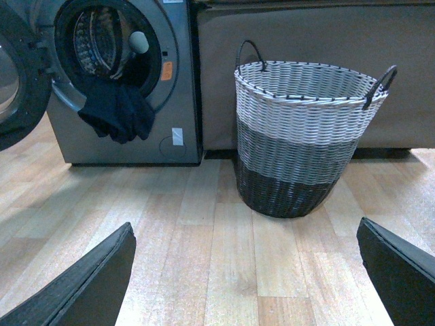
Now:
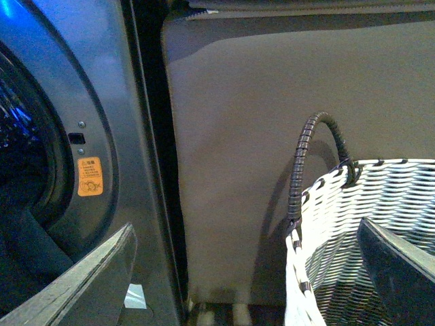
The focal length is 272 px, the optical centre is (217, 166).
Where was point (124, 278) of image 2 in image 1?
on the gripper
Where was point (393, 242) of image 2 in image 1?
on the gripper
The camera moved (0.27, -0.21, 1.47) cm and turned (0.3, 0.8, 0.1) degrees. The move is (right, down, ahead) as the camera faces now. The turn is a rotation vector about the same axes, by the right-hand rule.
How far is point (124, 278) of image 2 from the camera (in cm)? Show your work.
Same point in image 1: it moves with the camera, so can't triangulate
Estimated depth ≈ 8.9 cm
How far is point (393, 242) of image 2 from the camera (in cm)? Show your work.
Same point in image 1: it moves with the camera, so can't triangulate
Estimated depth ≈ 8.2 cm
